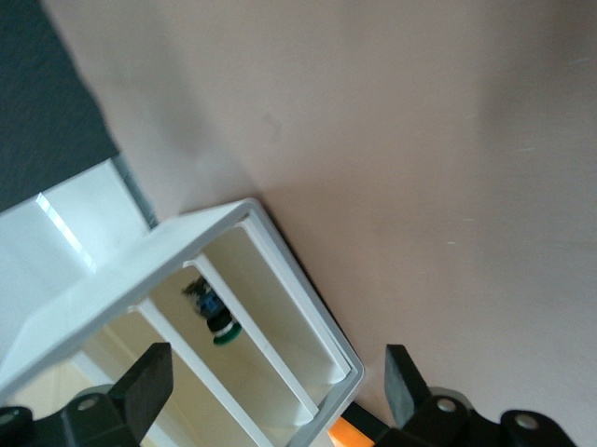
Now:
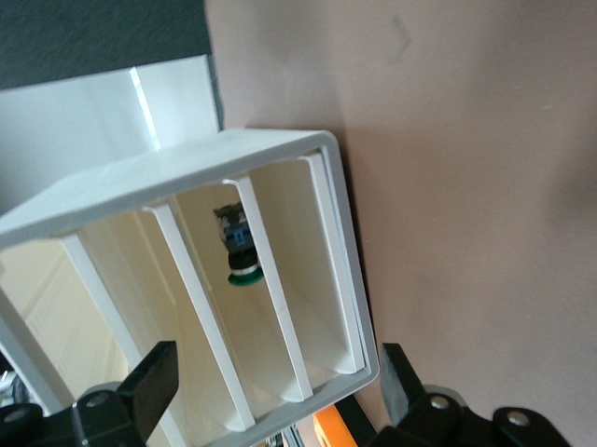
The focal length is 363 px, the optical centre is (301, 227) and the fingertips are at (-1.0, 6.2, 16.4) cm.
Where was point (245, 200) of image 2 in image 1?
[206, 271]
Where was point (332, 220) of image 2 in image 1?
[279, 264]
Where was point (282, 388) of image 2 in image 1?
[293, 417]
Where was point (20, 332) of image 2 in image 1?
out of view
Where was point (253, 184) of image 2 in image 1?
[208, 258]
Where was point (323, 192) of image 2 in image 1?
[263, 245]
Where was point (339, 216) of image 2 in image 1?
[283, 259]
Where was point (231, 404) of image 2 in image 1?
out of view
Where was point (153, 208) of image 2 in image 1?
[137, 305]
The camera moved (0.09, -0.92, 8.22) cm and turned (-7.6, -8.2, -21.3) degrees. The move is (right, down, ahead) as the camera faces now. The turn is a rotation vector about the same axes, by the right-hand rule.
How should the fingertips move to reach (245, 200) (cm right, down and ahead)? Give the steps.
In image 1: (206, 271)
Lens distortion: small
Corrected for the turn = (206, 271) rotated by (7.6, 8.2, 21.3) degrees = (258, 196)
Parallax in x = 258 - 245 = 13 px
Pixels from centre = 258 - 301 = -43 px
Depth = (focal length * move right - pixels from centre * move ahead) / parallax = (363 * 0.09 - (-43) * 8.22) / 13 = (32.67 - (-353.46)) / 13 = 386.13 / 13 = 29.7 cm
Right of the camera = (x - centre x) * depth / focal length = (245 - 301) * 29.7 / 363 = -4.6 cm
Down from the camera = (y - centre y) * depth / focal length = (200 - 227) * 29.7 / 363 = -2.2 cm
Offset = (right, down, depth) - fingertips = (-4.6, -2.2, 29.7) - (-1.0, 6.2, 16.4) = (-3.6, -8.4, 13.3) cm
Between the fingers? no
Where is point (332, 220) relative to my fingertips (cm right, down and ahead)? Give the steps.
In image 1: (279, 264)
Lens distortion: small
Corrected for the turn = (279, 264) rotated by (7.6, 8.2, 21.3) degrees = (327, 216)
Parallax in x = 327 - 332 = -5 px, too small to triangulate
Depth ~ 33.9 cm
Right of the camera = (x - centre x) * depth / focal length = (332 - 301) * 33.9 / 363 = 2.9 cm
Down from the camera = (y - centre y) * depth / focal length = (220 - 227) * 33.9 / 363 = -0.7 cm
Offset = (right, down, depth) - fingertips = (2.9, -0.7, 33.9) - (-1.0, 6.2, 16.4) = (3.9, -6.9, 17.5) cm
Between the fingers? no
